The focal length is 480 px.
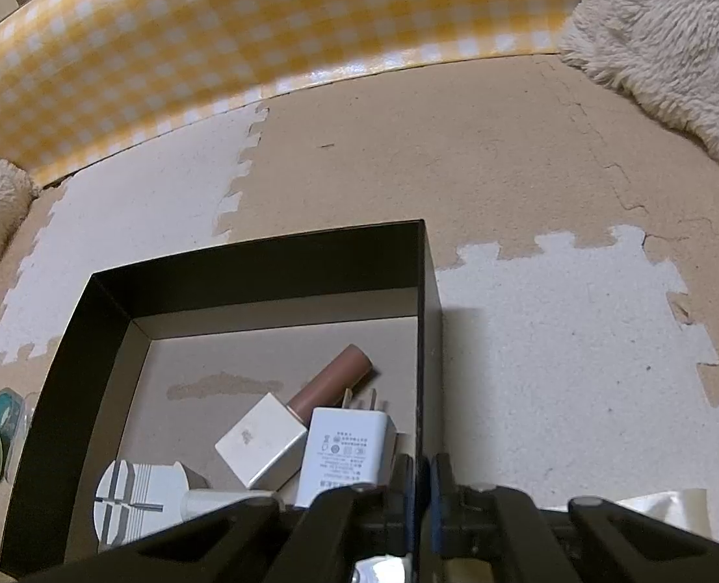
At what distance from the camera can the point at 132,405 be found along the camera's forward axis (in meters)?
0.27

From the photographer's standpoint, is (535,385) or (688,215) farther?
(688,215)

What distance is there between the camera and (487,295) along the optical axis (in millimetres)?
258

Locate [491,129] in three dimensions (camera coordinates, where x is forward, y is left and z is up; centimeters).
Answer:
(36.0, -10.1, 13.1)

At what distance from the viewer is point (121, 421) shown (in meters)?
0.26

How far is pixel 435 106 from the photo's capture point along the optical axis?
1.314 ft

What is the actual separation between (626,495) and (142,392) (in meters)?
0.27

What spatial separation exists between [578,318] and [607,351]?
25mm

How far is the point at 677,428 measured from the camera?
0.18 metres

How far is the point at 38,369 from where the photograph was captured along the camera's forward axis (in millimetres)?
329

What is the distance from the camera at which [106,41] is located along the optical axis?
405mm

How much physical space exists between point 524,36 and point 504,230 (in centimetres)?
28.6

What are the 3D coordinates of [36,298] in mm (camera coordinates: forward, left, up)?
(394, 315, 3)

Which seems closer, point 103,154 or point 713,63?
point 713,63

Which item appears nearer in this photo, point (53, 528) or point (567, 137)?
point (53, 528)

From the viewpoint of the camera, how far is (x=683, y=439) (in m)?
0.18

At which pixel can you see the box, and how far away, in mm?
[259, 280], 249 mm

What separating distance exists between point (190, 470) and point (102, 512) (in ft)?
0.19

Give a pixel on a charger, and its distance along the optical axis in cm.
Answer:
(343, 449), 19.5 cm
